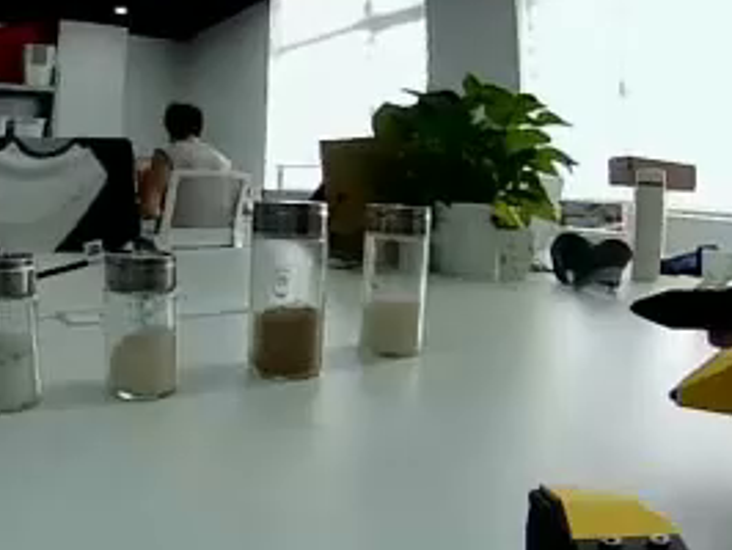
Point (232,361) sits 43.4 centimetres from the camera.
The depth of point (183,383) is 36.7 centimetres.
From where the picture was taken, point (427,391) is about 39.9 centimetres away.
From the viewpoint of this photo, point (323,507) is 23.0 centimetres away.
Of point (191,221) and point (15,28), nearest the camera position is point (191,221).
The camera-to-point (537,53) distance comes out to 267.2 centimetres.
